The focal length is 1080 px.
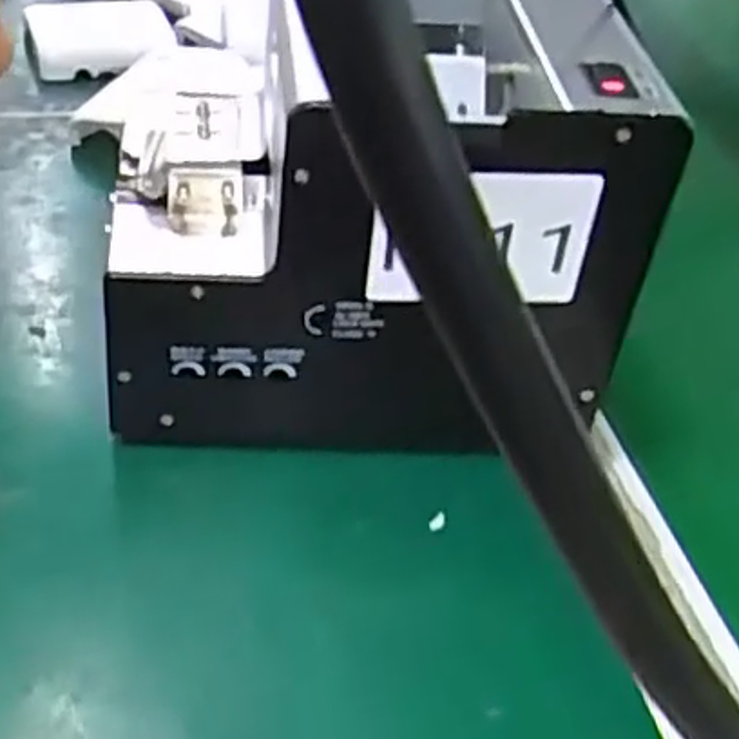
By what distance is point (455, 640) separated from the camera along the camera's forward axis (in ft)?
1.185

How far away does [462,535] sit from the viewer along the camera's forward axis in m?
0.391

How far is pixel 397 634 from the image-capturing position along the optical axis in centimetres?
36.2

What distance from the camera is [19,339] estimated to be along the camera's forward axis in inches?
17.02

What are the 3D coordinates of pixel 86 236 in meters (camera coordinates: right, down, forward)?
(-0.128, -0.060, 0.481)

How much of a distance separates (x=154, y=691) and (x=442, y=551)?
4.30 inches

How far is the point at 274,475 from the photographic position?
402 mm

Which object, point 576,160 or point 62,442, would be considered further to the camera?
point 62,442

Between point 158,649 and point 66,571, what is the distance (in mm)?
43

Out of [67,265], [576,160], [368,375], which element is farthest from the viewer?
[67,265]

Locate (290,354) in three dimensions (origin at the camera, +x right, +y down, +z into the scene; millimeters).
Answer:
(-27, -5, 375)

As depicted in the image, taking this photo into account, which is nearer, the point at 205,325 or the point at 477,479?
the point at 205,325

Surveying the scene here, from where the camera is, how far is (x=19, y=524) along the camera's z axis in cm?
37.4

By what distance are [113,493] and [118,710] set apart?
81 mm

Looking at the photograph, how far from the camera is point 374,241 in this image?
0.346m

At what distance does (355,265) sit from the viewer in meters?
0.352

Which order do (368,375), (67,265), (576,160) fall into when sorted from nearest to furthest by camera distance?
(576,160), (368,375), (67,265)

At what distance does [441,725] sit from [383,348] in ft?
0.407

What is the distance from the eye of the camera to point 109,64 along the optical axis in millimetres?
580

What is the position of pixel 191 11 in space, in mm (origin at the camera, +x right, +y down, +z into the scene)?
(-105, -211, 623)

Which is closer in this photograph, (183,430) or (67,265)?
(183,430)

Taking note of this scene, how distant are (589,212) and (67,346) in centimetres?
21.6

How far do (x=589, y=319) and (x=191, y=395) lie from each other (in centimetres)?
14.3
